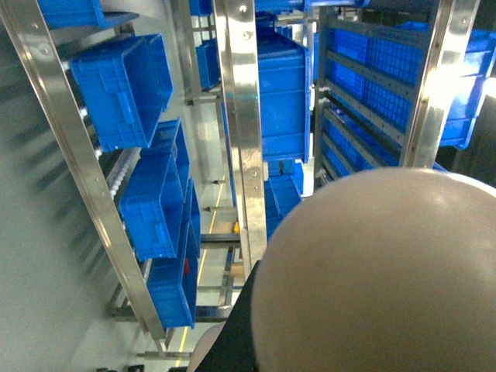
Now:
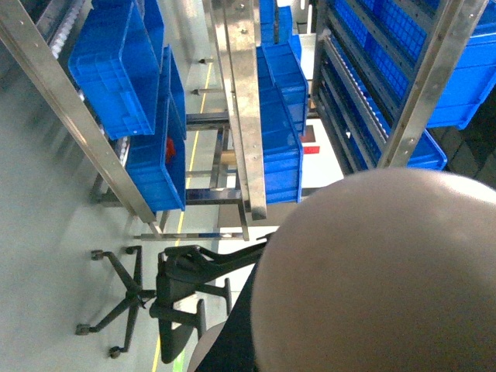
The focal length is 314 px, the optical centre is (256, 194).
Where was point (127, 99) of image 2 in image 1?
[159, 229]
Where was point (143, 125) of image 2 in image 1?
[168, 249]
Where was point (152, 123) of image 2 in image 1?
[175, 248]
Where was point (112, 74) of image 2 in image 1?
[151, 211]
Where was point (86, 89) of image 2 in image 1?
[128, 221]
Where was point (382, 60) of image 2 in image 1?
hidden
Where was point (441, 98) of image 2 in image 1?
hidden
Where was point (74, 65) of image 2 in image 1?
[124, 204]
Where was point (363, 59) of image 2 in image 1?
hidden
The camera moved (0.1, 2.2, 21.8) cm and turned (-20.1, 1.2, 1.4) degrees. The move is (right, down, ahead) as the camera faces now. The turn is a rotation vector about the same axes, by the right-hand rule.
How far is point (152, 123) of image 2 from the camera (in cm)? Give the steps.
Match in image 1: (175, 248)
Lens distortion: small
Without the rotation = (175, 248) rotated by (20.1, -1.2, -1.4) degrees = (168, 139)
Disparity in x = 168 - 152 = 16 px
Pixels from centre = 168 - 256 = -88 px
Depth = (focal length · move right - pixels from centre · move ahead) / disparity = (314 · 0.1 - (-88) · 21.8) / 16 = (31.4 - (-1918.4)) / 16 = 1949.8 / 16 = 121.9 cm
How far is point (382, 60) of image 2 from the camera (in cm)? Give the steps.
Match in image 1: hidden, so can't triangulate
Depth by eye ≈ 119.8 cm
